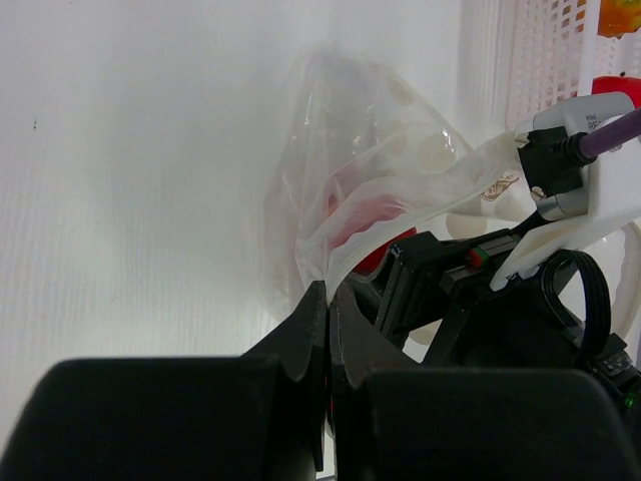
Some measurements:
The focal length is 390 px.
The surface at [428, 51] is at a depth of 357 mm.
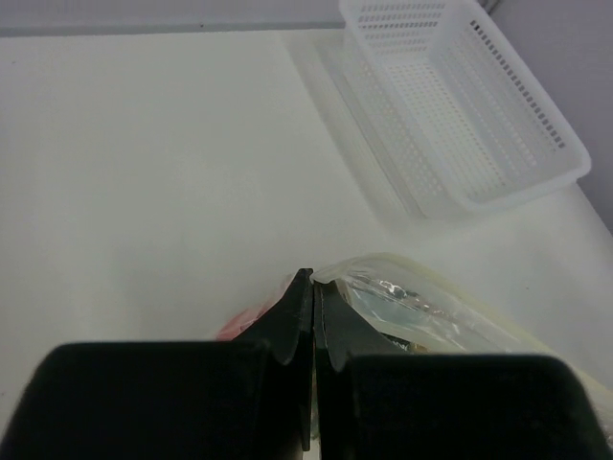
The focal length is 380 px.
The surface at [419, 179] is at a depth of 468 mm.
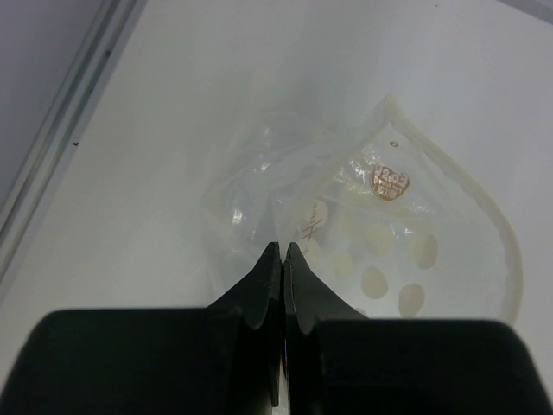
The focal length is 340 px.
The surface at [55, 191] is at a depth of 387 mm.
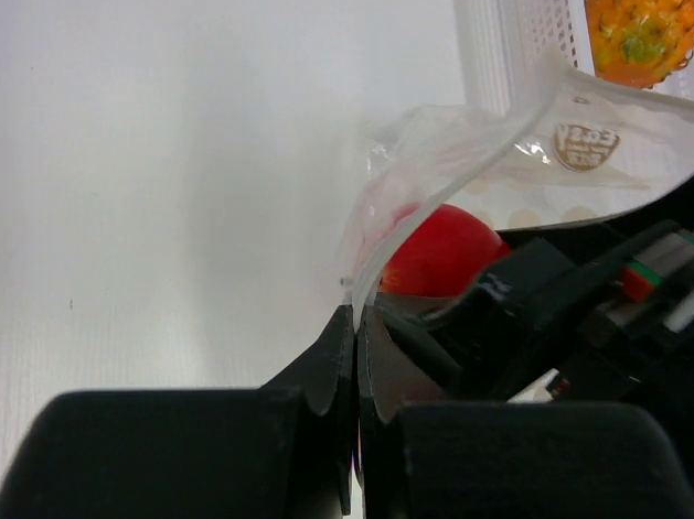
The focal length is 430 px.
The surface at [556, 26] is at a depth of 348 mm.
